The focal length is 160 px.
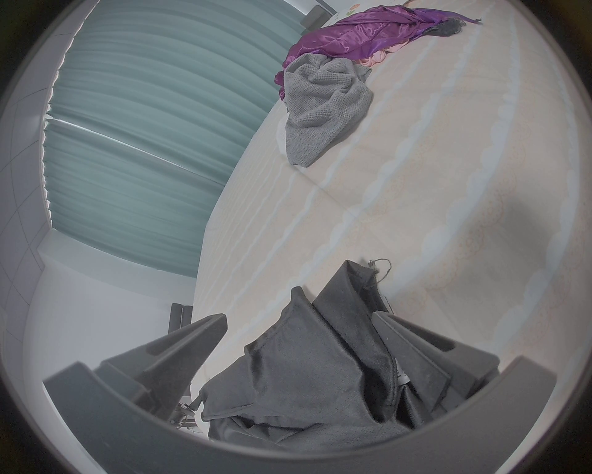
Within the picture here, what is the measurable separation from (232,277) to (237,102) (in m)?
1.409

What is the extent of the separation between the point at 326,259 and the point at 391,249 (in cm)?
6.8

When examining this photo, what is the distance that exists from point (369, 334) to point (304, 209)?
0.171m

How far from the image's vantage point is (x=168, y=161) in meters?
1.164

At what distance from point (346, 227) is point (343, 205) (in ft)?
0.089

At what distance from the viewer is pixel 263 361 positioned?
0.593 feet

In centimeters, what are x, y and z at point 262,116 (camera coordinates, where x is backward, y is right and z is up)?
(-115.8, -28.7, 103.4)

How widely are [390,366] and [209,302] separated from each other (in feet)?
1.863

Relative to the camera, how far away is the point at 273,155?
0.419 meters

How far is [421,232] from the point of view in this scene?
102mm

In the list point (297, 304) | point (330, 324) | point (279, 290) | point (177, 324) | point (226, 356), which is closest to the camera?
point (330, 324)

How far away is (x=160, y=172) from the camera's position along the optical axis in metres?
1.206

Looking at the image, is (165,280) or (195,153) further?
(165,280)

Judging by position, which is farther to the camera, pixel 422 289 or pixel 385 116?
pixel 385 116

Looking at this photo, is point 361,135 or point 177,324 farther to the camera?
point 177,324

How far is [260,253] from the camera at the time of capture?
11.42 inches

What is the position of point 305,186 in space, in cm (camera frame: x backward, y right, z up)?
(-23.8, 1.5, 7.7)

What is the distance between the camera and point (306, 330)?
15.5cm

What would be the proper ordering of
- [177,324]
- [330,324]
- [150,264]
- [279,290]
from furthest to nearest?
[150,264]
[177,324]
[279,290]
[330,324]

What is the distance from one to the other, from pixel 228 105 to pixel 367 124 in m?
1.420

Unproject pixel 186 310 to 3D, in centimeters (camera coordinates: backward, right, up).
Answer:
(-196.1, -161.6, -108.5)

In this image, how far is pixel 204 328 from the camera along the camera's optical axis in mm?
66

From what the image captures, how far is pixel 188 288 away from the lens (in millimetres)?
2221
